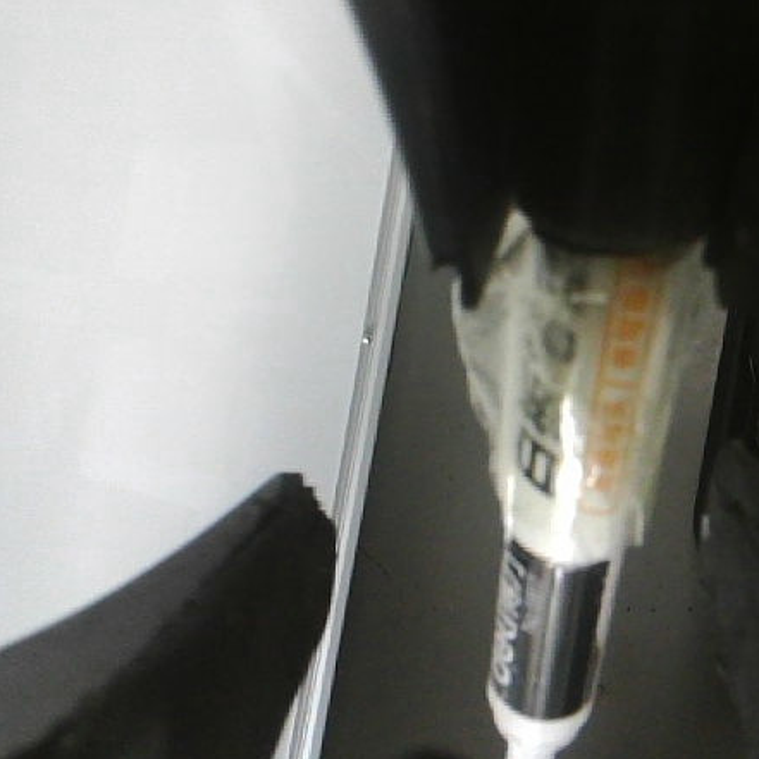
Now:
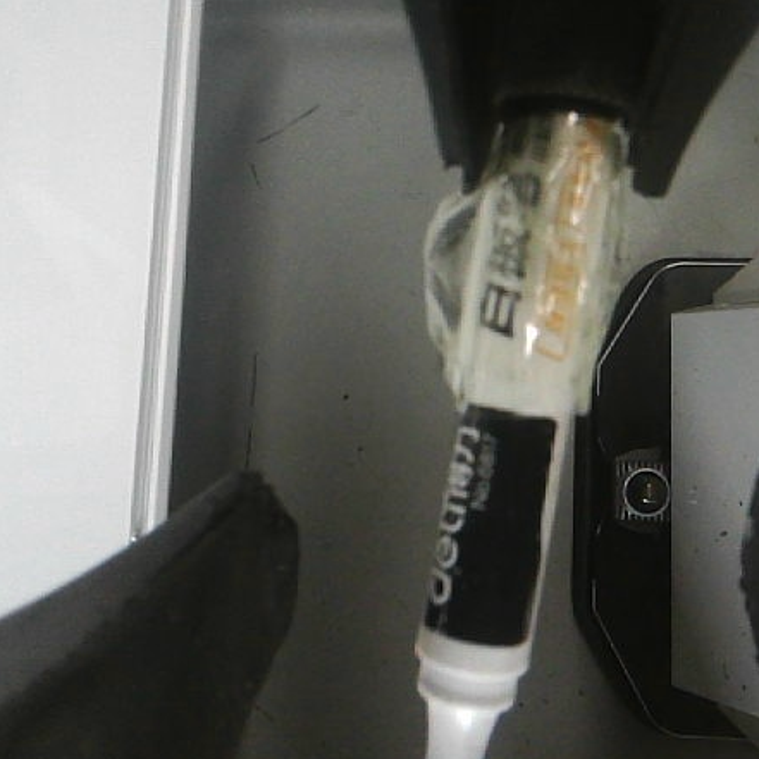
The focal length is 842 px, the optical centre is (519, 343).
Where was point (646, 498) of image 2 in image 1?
out of view
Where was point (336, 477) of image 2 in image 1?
hidden
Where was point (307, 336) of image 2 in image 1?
hidden
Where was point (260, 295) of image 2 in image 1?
hidden
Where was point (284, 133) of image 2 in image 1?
hidden
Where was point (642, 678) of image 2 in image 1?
out of view
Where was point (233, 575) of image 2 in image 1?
on the gripper
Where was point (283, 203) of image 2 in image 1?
hidden
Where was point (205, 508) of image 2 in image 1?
on the gripper
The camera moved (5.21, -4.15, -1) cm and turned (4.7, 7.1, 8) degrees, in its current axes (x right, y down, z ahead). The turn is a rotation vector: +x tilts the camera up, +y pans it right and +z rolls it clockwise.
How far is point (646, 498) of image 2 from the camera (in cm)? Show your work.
In image 1: out of view, so can't triangulate
Depth ≈ 87.2 cm
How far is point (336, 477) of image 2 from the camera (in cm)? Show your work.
In image 1: hidden, so can't triangulate
Depth ≈ 104.8 cm
